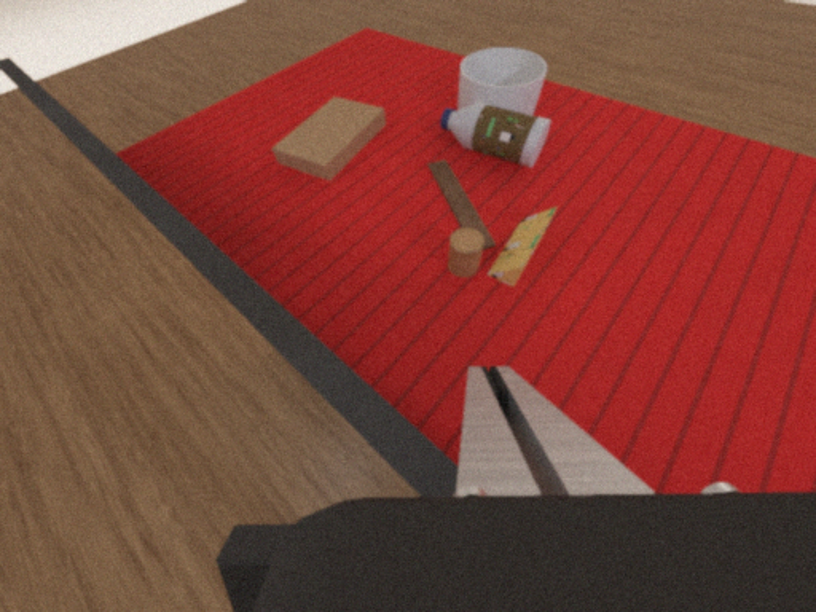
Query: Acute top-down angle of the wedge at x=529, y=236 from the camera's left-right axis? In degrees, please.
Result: 57
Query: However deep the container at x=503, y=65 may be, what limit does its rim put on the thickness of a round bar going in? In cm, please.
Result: 12.9
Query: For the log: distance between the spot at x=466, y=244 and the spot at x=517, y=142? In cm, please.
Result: 20.8
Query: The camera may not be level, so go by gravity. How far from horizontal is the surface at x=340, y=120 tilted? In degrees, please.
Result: 0
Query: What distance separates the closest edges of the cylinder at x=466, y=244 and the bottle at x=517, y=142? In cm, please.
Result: 17.8
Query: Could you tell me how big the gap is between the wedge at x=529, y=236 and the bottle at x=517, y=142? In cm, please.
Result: 9.7
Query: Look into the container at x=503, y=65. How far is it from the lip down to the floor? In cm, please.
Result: 6.5
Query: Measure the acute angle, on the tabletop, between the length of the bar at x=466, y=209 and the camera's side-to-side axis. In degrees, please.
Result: 74
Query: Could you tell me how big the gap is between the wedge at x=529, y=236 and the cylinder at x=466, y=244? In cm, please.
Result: 1.3
